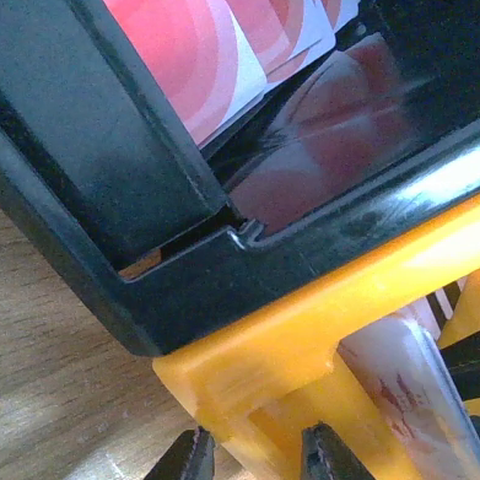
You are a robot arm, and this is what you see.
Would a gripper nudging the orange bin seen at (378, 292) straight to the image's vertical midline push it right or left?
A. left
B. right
A.
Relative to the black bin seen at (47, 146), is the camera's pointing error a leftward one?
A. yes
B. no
B.
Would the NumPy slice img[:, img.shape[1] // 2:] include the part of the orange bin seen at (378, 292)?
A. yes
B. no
A.
